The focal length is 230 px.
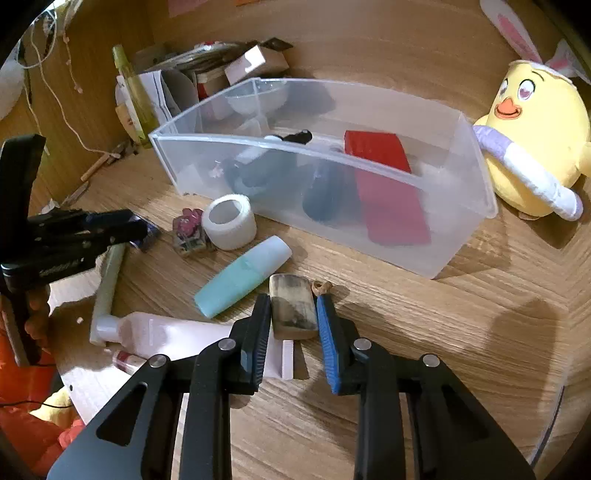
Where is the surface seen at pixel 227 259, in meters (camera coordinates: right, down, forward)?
(-0.048, 0.010, 0.166)

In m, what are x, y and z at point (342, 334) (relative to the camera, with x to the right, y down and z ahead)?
(0.020, 0.034, 0.082)

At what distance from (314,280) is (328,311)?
0.150 feet

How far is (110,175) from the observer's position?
301 millimetres

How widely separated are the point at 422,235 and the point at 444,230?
14 mm

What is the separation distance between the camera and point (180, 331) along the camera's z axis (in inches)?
4.78

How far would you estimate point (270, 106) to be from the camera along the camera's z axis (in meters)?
0.258

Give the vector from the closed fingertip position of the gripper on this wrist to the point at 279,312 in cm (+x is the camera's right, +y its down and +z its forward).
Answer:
(-0.8, -0.1, -1.2)

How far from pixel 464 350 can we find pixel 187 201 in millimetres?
269

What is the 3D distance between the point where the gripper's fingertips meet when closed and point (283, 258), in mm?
36

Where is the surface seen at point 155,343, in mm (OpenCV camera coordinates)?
(-87, 63, 118)

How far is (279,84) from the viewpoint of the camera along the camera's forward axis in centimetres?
22.6

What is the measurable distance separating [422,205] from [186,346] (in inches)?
5.94

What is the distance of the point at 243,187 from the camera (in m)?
0.165

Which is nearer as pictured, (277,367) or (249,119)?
(277,367)

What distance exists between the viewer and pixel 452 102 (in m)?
0.211

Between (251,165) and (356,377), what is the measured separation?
13.0 centimetres

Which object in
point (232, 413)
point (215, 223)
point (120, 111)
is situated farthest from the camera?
point (120, 111)

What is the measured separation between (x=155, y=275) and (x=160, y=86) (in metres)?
0.272

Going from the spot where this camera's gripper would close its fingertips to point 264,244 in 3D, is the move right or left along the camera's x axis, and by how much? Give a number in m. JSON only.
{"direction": "left", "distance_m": 0.019}

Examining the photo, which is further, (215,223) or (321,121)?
(321,121)

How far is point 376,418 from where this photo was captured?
4.3cm

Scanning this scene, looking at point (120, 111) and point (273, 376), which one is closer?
point (273, 376)

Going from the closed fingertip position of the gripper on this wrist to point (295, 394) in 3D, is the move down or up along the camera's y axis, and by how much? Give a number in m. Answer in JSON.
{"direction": "down", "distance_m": 0.045}

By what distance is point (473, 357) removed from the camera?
0.322 feet

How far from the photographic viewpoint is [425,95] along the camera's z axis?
0.227 meters

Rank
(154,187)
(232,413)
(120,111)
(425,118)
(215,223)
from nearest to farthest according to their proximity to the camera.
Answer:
(232,413), (215,223), (425,118), (154,187), (120,111)
